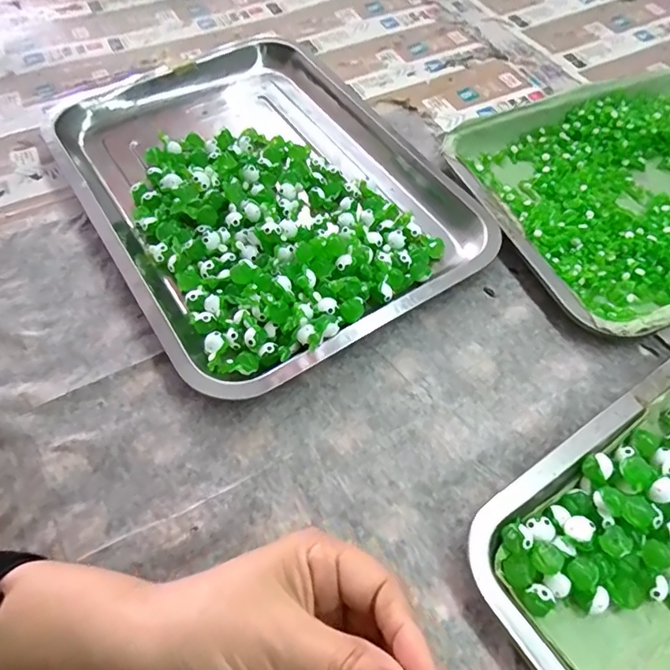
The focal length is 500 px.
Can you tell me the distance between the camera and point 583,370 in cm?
34.7

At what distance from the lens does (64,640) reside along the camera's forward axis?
0.646 ft

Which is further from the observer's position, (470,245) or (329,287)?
(470,245)

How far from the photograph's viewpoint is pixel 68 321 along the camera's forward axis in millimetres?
361

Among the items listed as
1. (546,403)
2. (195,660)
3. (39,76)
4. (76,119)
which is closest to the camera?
(195,660)

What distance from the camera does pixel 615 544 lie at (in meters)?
0.266

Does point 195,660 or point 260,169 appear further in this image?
point 260,169

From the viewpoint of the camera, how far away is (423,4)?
0.608m

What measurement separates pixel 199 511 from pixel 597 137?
17.97 inches

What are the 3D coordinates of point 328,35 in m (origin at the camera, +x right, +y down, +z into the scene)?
(-0.008, -0.343, 0.580)

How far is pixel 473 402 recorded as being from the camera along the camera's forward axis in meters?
0.333

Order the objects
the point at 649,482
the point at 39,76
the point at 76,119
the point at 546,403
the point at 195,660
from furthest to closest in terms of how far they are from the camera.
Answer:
1. the point at 39,76
2. the point at 76,119
3. the point at 546,403
4. the point at 649,482
5. the point at 195,660

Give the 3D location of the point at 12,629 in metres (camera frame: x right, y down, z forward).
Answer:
(-0.131, 0.119, 0.204)

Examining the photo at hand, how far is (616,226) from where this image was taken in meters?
0.400

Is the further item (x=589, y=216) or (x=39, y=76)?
(x=39, y=76)

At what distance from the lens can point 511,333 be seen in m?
0.366

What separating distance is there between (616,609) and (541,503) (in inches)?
2.46

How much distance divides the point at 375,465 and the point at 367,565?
0.109 metres

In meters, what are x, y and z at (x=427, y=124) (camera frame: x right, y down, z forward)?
(0.089, -0.202, 0.487)

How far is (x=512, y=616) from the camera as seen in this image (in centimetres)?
25.1

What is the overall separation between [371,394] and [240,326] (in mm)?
99

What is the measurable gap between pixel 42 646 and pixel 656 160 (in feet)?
1.825

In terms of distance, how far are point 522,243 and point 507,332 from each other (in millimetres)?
73
